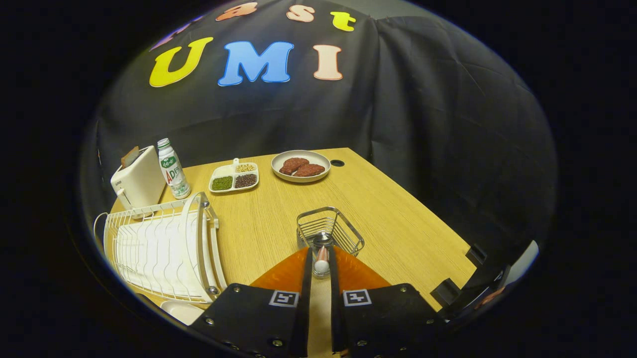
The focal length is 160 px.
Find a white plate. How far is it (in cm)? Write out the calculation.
Pixel: (317, 159)
Edge pixels: (271, 166), (330, 166)
Apparent size = 330 - 271 = 59 px
True size ~ 19.4 cm
Depth = focal length * true size / apparent size = 160 * 19.4 / 59 = 52.6 cm
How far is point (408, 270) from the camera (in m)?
0.221
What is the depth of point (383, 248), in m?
0.270
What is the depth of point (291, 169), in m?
0.495
